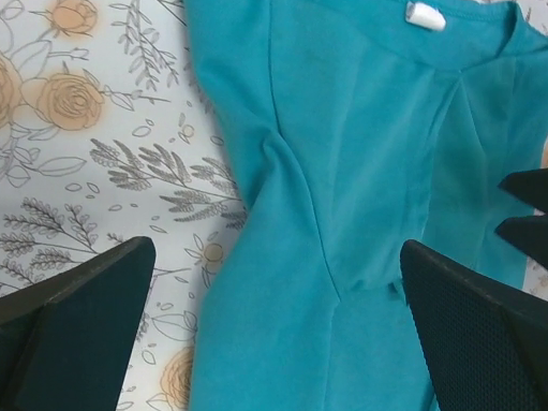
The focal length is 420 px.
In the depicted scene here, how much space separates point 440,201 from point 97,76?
8.77 inches

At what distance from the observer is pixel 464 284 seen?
99mm

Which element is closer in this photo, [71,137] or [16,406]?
[16,406]

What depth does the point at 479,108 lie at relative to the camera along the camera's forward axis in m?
0.29

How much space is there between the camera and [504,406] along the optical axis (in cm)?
8.1

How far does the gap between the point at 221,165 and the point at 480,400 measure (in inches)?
6.67

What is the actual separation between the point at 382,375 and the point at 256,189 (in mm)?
163

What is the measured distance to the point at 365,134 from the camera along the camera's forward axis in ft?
0.81

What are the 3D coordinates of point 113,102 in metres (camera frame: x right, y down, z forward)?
(-0.078, -0.050, 0.204)

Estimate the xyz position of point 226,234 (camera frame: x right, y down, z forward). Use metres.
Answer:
(-0.026, 0.016, 0.235)

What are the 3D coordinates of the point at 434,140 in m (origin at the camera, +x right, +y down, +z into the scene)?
(0.105, -0.043, 0.273)

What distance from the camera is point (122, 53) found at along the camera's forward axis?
203mm

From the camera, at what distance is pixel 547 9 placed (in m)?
0.32

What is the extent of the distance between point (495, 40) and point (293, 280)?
22.8 centimetres

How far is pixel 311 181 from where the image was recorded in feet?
0.76

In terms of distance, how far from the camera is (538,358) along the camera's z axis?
0.07 metres

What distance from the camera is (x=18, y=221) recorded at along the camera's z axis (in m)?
0.19

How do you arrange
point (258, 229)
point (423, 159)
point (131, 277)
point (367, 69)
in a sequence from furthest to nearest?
point (423, 159), point (367, 69), point (258, 229), point (131, 277)

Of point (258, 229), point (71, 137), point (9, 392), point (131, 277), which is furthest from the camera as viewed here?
point (258, 229)

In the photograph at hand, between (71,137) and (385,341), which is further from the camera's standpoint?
(385,341)

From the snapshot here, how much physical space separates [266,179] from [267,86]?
0.05 metres

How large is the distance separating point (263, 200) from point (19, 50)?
0.431ft
